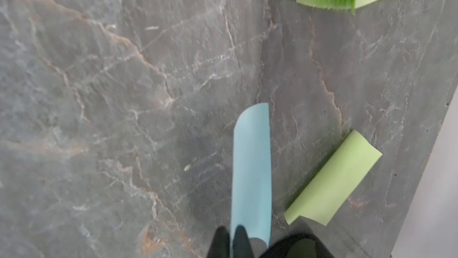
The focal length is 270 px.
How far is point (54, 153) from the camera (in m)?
0.103
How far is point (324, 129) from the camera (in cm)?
18.1
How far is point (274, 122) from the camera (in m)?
0.154
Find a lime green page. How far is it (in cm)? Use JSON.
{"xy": [334, 178], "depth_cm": 19.4}
